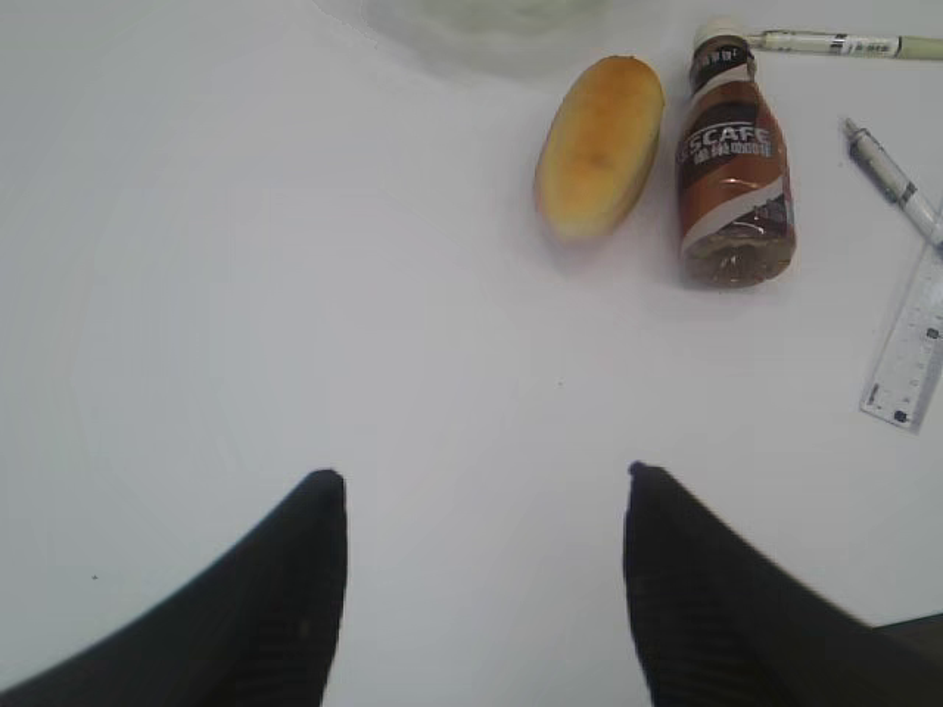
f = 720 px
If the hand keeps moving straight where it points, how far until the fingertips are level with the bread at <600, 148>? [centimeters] Roughly 27.5 centimeters
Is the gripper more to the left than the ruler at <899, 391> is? Yes
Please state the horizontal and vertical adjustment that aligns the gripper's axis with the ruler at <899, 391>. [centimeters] Right 21.5 centimeters / down 9.1 centimeters
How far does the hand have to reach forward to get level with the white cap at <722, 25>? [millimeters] Roughly 364 millimeters
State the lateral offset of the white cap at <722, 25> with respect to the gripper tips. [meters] Right 0.142 meters
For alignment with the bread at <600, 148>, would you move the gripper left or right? Right
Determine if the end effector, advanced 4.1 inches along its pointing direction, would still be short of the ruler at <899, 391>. Yes
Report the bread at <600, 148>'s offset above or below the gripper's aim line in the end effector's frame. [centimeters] Up 2.7 centimeters
